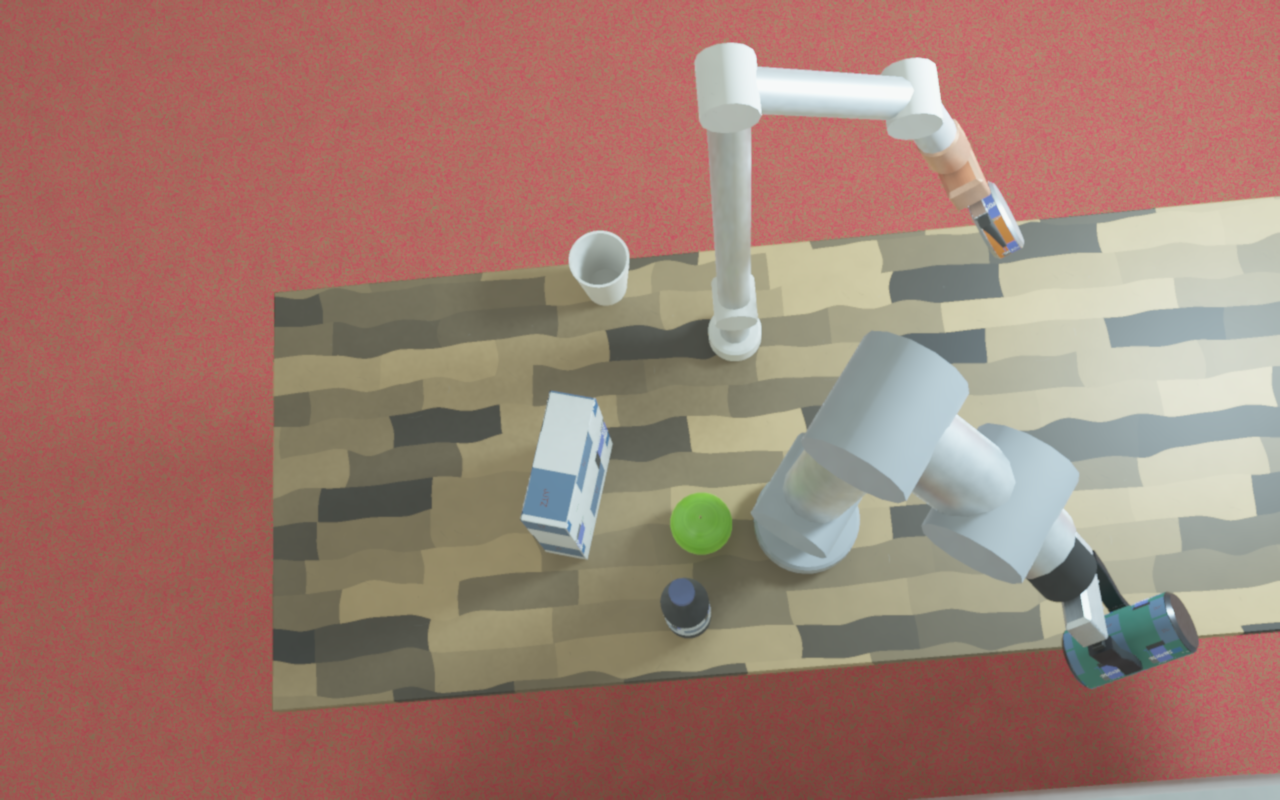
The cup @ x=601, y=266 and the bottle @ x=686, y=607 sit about 0.6 m from each other.
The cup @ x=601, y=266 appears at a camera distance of 1.9 m.
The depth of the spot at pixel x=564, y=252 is 2.7 m.
